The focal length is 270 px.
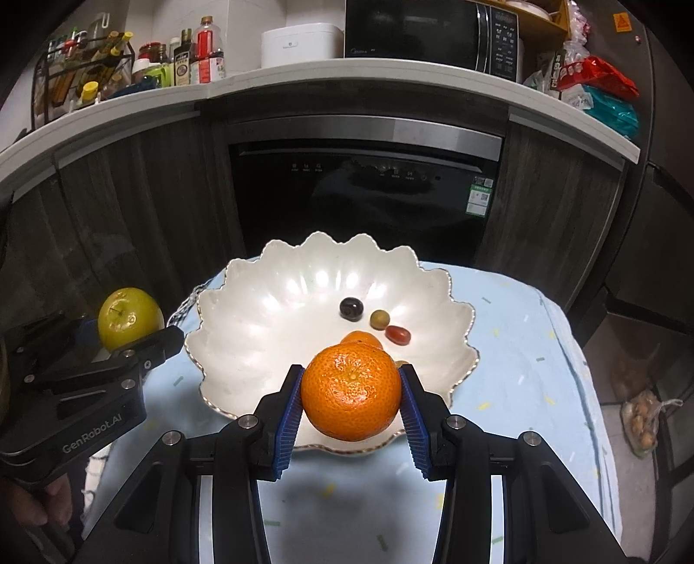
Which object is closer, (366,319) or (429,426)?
(429,426)

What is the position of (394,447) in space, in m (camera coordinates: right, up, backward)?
(0.039, -0.133, -0.211)

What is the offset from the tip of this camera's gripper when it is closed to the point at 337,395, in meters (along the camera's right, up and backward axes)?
(-0.006, 0.002, 0.036)

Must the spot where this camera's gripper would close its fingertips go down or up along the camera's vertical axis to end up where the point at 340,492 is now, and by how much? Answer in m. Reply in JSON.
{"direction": "down", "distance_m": 0.124}

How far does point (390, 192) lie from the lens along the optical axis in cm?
51.0

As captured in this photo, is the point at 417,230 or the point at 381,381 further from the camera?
the point at 417,230

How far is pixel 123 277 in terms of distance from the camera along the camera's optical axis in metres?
0.351

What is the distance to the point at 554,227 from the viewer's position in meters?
0.444

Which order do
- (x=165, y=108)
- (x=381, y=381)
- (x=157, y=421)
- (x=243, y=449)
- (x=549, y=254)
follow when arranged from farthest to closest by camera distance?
(x=549, y=254), (x=165, y=108), (x=157, y=421), (x=381, y=381), (x=243, y=449)

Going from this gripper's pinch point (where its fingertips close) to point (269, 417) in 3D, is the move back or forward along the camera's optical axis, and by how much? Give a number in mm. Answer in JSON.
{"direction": "back", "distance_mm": 53}

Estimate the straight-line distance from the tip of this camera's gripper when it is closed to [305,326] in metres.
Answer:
0.192

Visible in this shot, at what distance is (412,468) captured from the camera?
19.5cm

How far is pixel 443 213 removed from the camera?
509 millimetres

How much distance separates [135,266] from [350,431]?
0.508 m

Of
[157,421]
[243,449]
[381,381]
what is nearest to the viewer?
[243,449]

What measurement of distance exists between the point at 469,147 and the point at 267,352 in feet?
1.573

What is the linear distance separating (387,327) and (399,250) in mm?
104

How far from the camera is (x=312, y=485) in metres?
0.183

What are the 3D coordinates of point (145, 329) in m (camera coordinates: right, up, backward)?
(-0.119, -0.018, -0.120)

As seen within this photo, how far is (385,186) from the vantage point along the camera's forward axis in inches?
19.84

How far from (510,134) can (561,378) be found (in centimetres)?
42.4

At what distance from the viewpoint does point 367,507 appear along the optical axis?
169 millimetres

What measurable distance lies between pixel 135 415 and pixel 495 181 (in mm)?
589

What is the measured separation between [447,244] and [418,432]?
1.774ft

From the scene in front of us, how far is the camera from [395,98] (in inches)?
14.88

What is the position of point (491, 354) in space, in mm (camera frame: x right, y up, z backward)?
(171, -67, -287)
